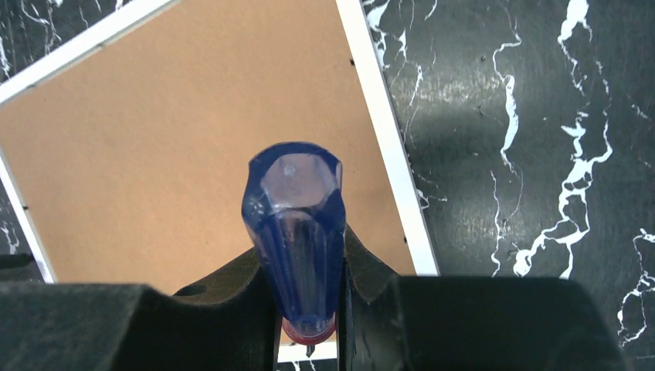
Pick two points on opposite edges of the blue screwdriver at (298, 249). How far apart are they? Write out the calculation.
Real span ≈ 2.2 cm
Opposite edges: (256, 249), (343, 249)
Span in the image = 343 - 256 = 87 px
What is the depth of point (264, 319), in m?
0.091
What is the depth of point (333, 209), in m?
0.074
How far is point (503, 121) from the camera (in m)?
0.223
